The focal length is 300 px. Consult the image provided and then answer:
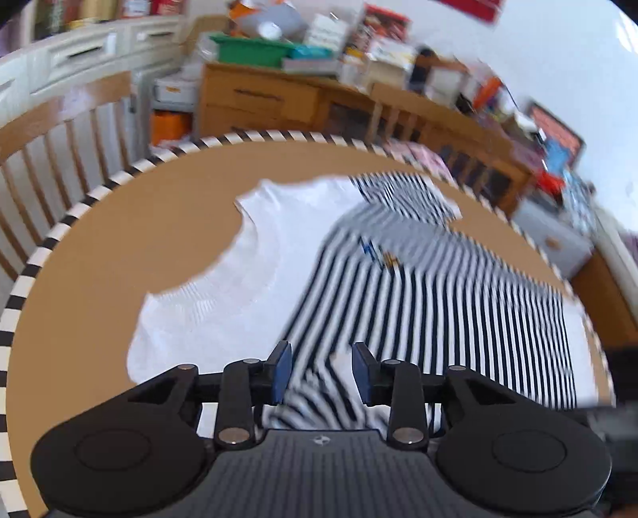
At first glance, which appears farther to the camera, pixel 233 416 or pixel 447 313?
pixel 447 313

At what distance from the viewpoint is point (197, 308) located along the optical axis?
226 millimetres

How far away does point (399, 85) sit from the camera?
0.738 m

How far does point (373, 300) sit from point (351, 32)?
977mm

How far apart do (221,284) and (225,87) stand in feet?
2.857

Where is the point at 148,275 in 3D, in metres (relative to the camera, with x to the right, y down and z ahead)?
(-0.160, 0.004, 0.242)

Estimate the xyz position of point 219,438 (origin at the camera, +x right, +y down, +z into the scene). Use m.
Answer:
(-0.023, 0.038, 0.057)

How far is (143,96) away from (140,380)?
4.057ft

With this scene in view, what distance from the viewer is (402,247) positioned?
347mm

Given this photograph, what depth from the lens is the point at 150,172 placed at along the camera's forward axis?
35.2cm

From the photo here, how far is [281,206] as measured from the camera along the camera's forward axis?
1.111 ft

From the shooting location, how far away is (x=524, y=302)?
33.8cm

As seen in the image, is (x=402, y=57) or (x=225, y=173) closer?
(x=225, y=173)

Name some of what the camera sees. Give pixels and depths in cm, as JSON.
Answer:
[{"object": "black-and-white striped shirt", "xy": [459, 287], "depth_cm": 32.4}, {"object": "round brown table", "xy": [132, 223], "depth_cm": 28.0}, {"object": "green tub", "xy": [251, 50], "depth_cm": 72.5}, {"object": "wooden sideboard", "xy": [259, 100], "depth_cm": 83.6}]

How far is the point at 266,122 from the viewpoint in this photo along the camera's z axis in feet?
2.926

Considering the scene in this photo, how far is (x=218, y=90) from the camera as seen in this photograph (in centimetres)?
82.0

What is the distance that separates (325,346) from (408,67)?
0.841 metres

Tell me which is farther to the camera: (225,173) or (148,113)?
(148,113)
